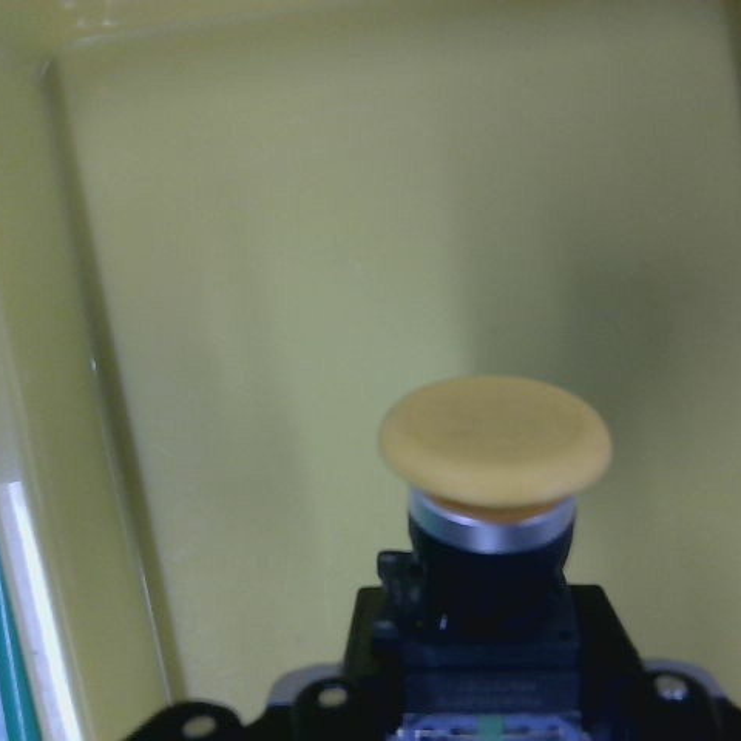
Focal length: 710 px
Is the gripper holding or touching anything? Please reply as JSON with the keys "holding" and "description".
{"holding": "unclear", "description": "a rounded, flat tan-orange disc sits at the tip of the dark tool; it may be a suction cup, and no separate object is clearly held"}
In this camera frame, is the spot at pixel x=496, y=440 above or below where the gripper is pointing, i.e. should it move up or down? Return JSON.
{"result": "up"}
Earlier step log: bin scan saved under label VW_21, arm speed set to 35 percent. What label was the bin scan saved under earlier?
The bin scan was saved under the label VW_21.
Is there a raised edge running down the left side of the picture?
Yes, there is.
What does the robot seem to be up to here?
It seems to be working over an empty-looking yellowish tray or bin, perhaps to pick something up or put something down, though the exact task isn't clear.
